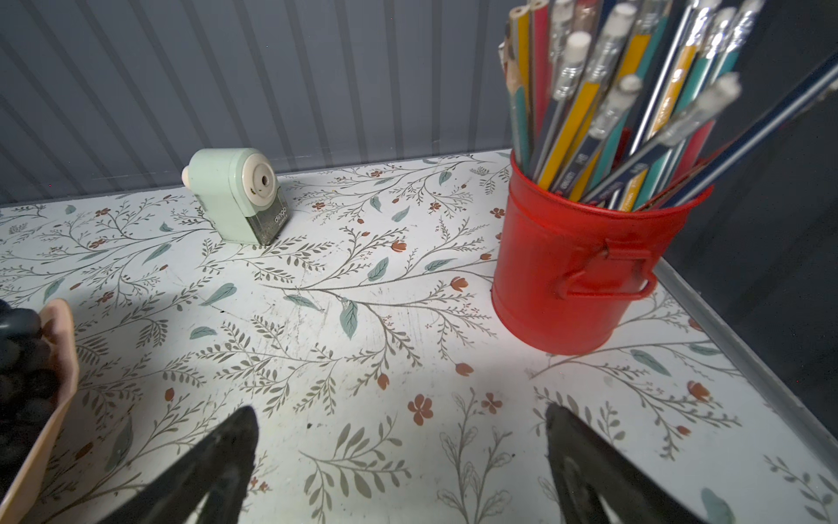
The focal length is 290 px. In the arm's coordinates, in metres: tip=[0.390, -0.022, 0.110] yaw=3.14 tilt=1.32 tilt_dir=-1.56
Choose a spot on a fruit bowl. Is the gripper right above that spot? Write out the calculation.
Fruit bowl: at (56, 315)
Spot straight below the gripper: (416, 503)
Gap right in the image ≈ -0.219 m
Gap up in the image ≈ 0.074 m
Image right, in the arm's axes = (cos(yaw), sin(yaw)) = (cos(3.14), sin(3.14)) = (-1.000, 0.002)
Image up, in the arm's axes = (-sin(yaw), cos(yaw)) = (-0.002, -1.000)
Move = gap right · image right + gap up · image up = -0.219 · (-1.000, 0.002) + 0.074 · (-0.002, -1.000) = (0.219, -0.074) m
New position = tip + move = (0.390, -0.022) + (0.219, -0.074) = (0.609, -0.096) m
Distance to move = √(0.219² + (-0.074)²) = 0.231 m
Lined up (within 0.02 m)? 0.231 ≥ 0.02, so no
